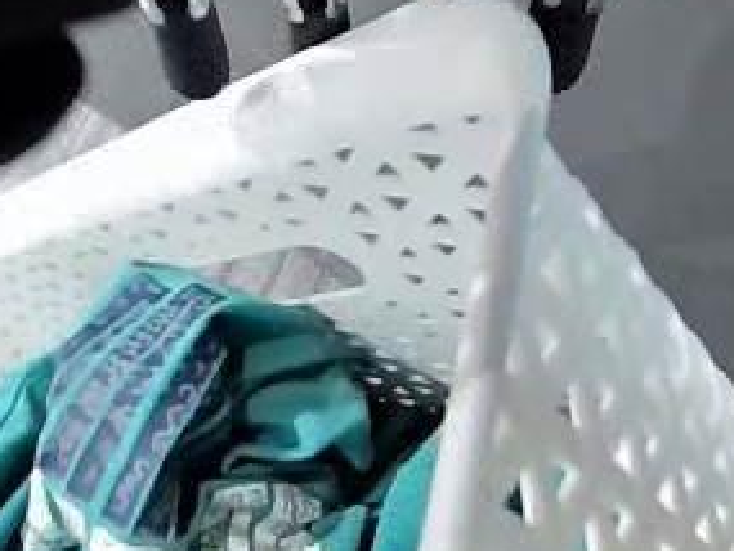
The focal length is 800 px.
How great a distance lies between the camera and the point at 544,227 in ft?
0.405

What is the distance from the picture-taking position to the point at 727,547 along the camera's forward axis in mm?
159

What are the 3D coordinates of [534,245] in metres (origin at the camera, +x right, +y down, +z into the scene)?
(0.025, -0.005, 0.120)

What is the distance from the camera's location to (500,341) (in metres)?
0.109

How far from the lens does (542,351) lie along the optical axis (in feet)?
0.382

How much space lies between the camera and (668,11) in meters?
0.260

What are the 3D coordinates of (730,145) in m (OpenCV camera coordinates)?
(0.139, -0.050, 0.300)

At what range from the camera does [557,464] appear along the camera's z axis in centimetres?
11.5

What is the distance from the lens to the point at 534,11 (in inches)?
5.39

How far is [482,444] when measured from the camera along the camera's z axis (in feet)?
0.335

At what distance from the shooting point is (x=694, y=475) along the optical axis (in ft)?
0.499

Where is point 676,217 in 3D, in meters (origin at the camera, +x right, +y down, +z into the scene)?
(0.138, -0.026, 0.351)
